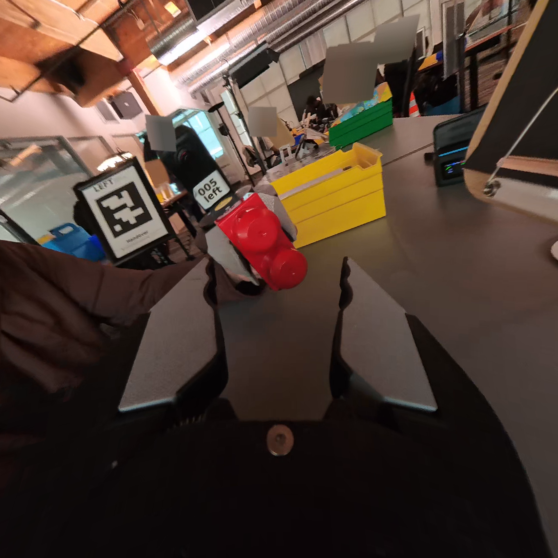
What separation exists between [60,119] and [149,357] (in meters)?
5.904

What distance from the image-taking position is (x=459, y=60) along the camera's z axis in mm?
1278

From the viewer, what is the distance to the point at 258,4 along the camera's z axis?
4429 mm

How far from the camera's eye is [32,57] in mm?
3507

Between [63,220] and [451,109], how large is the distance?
593.0 cm

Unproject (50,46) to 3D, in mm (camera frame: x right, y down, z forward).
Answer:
(-3369, -3429, 3446)

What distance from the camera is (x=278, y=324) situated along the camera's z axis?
30.5 centimetres

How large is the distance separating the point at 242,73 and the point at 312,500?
1932 millimetres

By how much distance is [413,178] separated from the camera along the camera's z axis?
19.19 inches

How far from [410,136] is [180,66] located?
6319 millimetres

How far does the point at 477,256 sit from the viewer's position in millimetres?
254

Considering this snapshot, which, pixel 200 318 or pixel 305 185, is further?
pixel 305 185

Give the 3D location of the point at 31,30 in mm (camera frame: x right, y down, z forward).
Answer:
(-3244, -3267, 3072)

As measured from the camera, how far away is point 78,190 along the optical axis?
805mm

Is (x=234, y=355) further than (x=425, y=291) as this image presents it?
Yes

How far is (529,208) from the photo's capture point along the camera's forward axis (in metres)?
0.150

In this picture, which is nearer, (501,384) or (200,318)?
(200,318)
